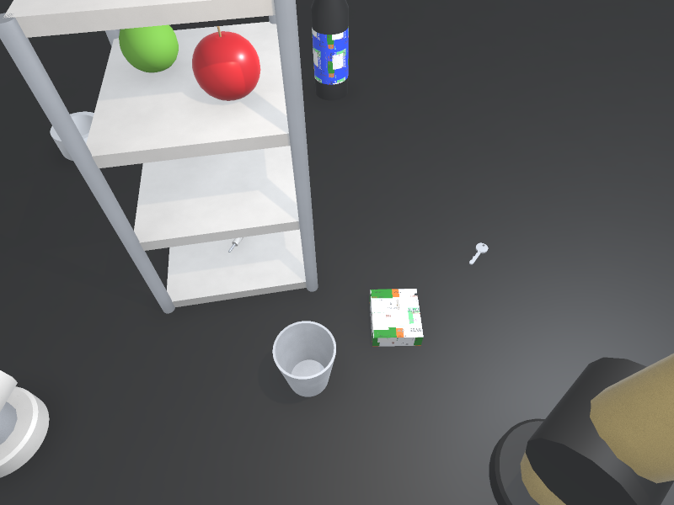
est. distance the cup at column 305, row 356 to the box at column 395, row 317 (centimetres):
13.9
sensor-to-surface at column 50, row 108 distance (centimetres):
41.1
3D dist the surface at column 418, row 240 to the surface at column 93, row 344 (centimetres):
52.7
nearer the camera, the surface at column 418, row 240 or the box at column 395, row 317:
box at column 395, row 317
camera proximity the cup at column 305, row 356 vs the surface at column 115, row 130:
surface at column 115, row 130
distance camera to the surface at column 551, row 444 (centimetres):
38.2
